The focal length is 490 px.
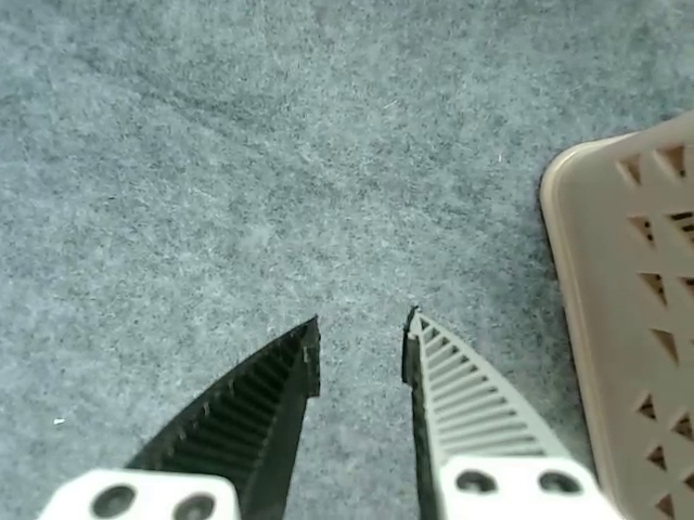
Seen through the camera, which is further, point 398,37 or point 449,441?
point 398,37

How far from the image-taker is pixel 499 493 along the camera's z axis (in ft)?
0.237

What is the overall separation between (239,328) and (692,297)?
0.436 feet

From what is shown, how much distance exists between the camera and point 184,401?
0.571 feet

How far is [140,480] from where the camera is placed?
74mm

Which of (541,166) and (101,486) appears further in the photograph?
(541,166)

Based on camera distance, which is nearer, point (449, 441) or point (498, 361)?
point (449, 441)

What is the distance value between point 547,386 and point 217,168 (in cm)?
14.1

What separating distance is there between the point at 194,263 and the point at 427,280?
0.272 feet

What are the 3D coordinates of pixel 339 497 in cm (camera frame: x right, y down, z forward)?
(-0.2, 8.5, 17.6)

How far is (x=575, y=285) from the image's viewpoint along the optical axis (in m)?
0.160

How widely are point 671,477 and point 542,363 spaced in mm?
52

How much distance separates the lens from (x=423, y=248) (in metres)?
0.175

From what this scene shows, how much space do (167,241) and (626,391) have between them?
0.512 feet

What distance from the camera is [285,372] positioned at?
0.114m

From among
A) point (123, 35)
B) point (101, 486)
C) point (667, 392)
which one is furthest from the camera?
point (123, 35)

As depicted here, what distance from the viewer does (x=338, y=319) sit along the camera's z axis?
175 mm

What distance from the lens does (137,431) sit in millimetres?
173

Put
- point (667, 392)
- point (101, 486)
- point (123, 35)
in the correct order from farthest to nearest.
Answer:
point (123, 35) > point (667, 392) > point (101, 486)

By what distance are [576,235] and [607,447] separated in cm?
7.7

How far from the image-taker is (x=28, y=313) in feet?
0.562

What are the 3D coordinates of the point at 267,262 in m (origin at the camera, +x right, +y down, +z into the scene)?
(-0.028, 0.001, 0.174)

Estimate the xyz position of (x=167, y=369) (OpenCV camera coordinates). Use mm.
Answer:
(-63, 39, 173)
